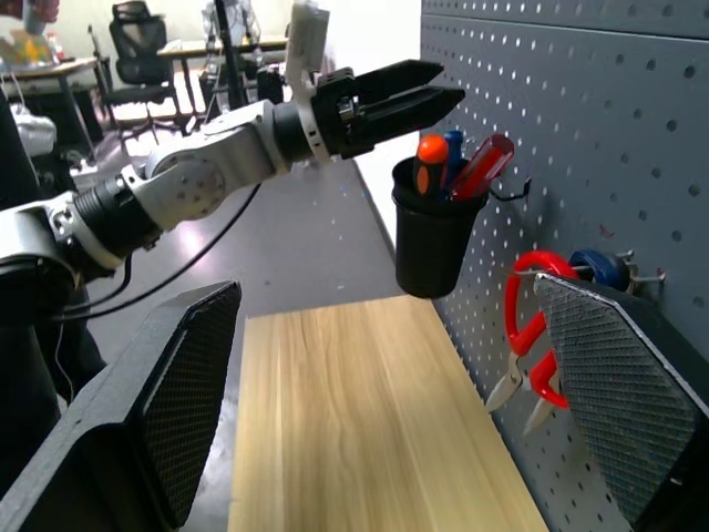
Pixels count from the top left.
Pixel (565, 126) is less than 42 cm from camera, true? Yes
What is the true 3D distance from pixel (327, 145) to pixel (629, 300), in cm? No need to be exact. They're about 28 cm apart.
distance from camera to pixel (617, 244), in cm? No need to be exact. It's about 26 cm away.
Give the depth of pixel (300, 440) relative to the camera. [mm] The camera is 474 mm from pixel (300, 440).
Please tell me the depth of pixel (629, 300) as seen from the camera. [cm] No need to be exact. Pixel (629, 300) sits about 8 cm away.
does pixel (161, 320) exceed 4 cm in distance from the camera Yes
